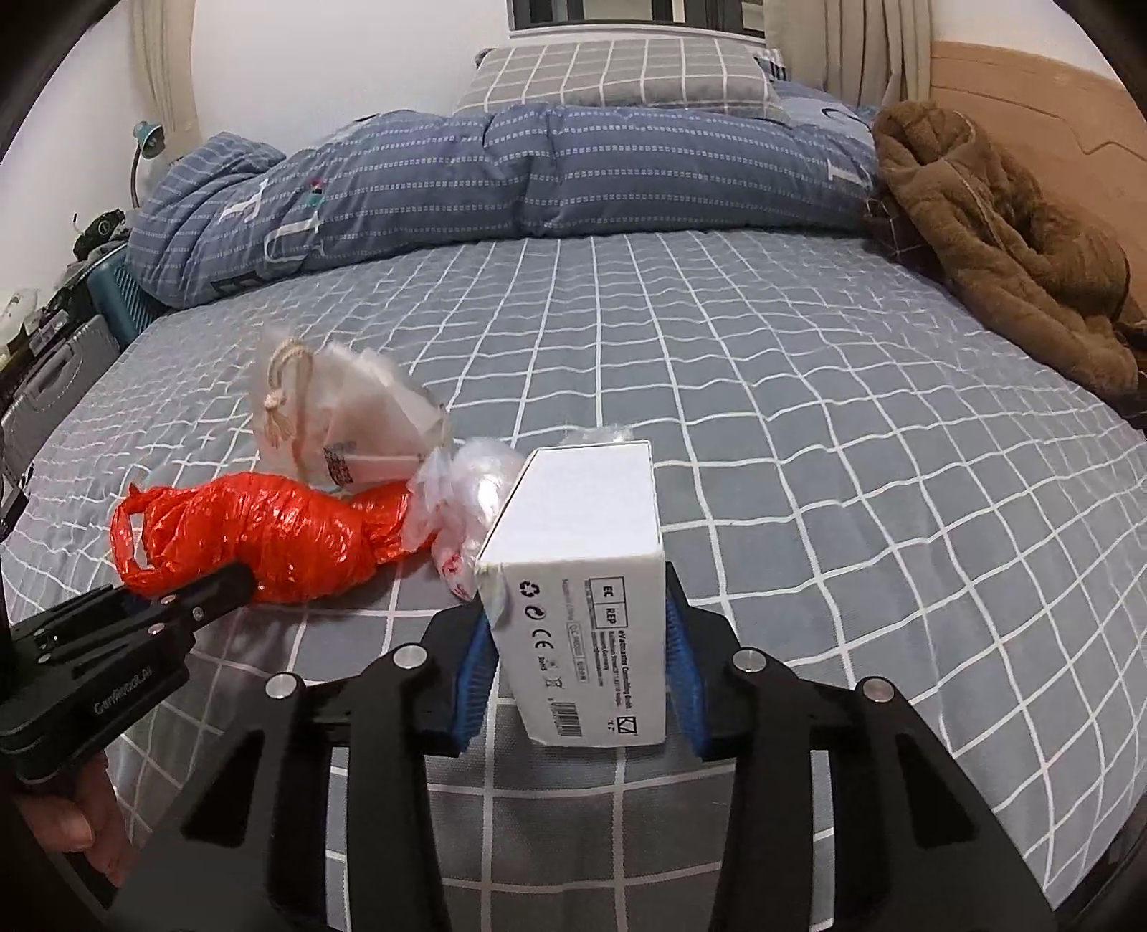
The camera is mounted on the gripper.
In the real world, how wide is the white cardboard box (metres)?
roughly 0.040 meters
